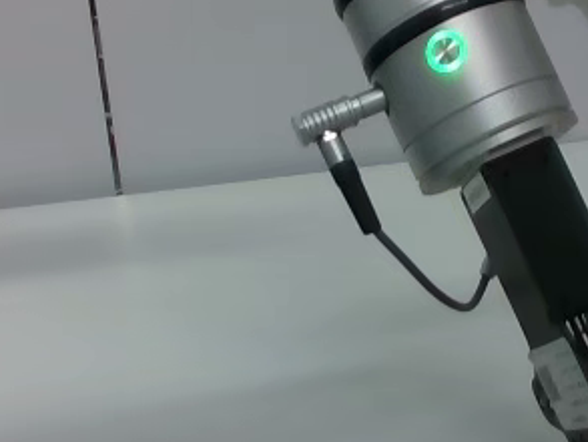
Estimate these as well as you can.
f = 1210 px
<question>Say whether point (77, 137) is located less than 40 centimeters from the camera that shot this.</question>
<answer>No.</answer>
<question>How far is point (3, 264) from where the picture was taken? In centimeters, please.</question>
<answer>77.4</answer>
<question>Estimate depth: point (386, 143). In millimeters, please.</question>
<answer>923</answer>
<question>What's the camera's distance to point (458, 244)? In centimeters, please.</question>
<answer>75.7</answer>
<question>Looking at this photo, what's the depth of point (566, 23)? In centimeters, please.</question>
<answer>91.6</answer>
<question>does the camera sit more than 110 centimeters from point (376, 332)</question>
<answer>No.</answer>
